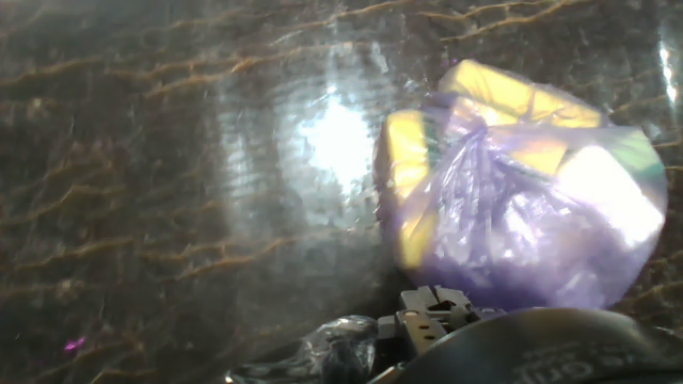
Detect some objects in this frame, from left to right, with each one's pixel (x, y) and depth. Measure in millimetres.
1. yellow sponge: [407, 139], 306 mm
2. yellow sponge: [501, 98], 301 mm
3. purple plastic bag: [506, 234], 268 mm

